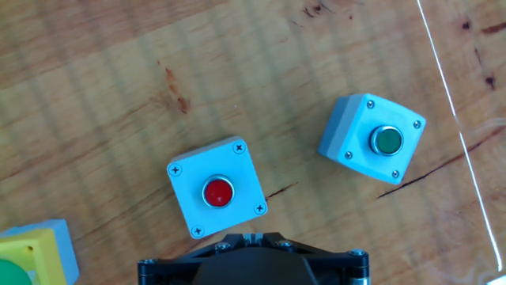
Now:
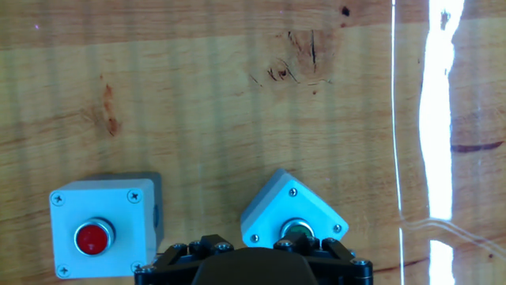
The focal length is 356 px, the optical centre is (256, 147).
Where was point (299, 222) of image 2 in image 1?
[384, 127]
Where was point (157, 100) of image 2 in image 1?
[214, 69]
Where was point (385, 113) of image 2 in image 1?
[417, 17]
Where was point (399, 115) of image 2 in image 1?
[430, 16]
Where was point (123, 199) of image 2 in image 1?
[230, 153]
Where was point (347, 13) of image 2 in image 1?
out of view
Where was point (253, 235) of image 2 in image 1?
[346, 153]
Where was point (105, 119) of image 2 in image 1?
[174, 101]
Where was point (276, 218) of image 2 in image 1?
[362, 131]
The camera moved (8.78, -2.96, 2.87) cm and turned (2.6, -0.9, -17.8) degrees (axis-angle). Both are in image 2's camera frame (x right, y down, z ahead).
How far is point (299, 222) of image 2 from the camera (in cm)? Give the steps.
Same point in image 1: (384, 127)
Lens distortion: small
Without the rotation = (384, 127) rotated by (-2.6, 0.9, 17.8) degrees = (388, 184)
Shift in x = 388 - 299 = 89 px
Pixels from centre = 388 - 256 = 132 px
Depth = (focal length · move right - pixels from centre · move ahead) / shift = (356 · 8.78 - 132 · 2.87) / 89 = (3125.68 - 378.84) / 89 = 2746.84 / 89 = 30.9 cm
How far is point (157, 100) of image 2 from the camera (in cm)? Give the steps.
Same point in image 1: (214, 69)
Lens distortion: small
Without the rotation = (214, 69) rotated by (-2.6, 0.9, 17.8) degrees = (243, 77)
Shift in x = 243 - 157 = 86 px
Pixels from centre = 243 - 256 = -13 px
Depth = (focal length · move right - pixels from centre · move ahead) / shift = (356 · 8.78 - (-13) · 2.87) / 86 = (3125.68 - (-37.31)) / 86 = 3162.99 / 86 = 36.8 cm
